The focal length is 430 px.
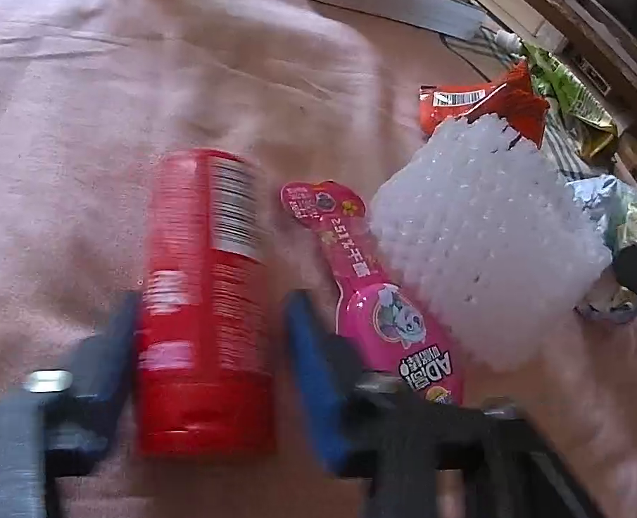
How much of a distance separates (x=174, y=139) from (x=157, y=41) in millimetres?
66

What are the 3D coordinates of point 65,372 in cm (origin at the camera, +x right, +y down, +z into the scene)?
(-4.9, 2.5, 7.5)

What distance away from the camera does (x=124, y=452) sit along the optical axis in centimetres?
9.7

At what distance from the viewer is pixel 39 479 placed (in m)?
0.049

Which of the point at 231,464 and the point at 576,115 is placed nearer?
the point at 231,464

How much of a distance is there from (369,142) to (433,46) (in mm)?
144

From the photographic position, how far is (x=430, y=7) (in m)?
0.279

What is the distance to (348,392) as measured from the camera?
8.2 cm

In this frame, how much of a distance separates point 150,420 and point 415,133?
0.180 meters

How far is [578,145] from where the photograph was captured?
28.7 centimetres

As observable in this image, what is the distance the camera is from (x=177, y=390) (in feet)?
0.286

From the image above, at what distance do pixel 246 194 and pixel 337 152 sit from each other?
0.236 feet

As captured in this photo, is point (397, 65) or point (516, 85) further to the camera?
point (397, 65)

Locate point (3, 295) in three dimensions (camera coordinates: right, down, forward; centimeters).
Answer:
(-8.8, 1.4, 10.0)

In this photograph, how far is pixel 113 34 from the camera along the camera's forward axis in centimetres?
16.8

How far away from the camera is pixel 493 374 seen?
6.13 inches

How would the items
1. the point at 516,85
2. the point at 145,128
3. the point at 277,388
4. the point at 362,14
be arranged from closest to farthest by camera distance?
the point at 277,388 < the point at 145,128 < the point at 516,85 < the point at 362,14
